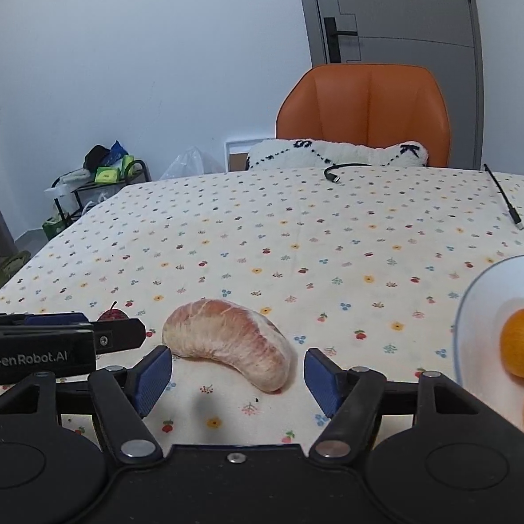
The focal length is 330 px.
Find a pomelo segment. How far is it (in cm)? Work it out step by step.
Position in the image: (228, 342)
Opposite edges: (223, 364), (246, 308)
Size in pixels = √((246 − 223)² + (364 − 308)²) = 61 px
True size ≈ 3.7 cm
Depth = focal length × true size ÷ size in pixels = 330 × 3.7 ÷ 61 = 20.0 cm
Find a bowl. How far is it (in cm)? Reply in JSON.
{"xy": [493, 287], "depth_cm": 15.3}
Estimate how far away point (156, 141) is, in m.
1.751
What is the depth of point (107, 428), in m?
0.062
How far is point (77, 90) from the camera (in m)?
1.637
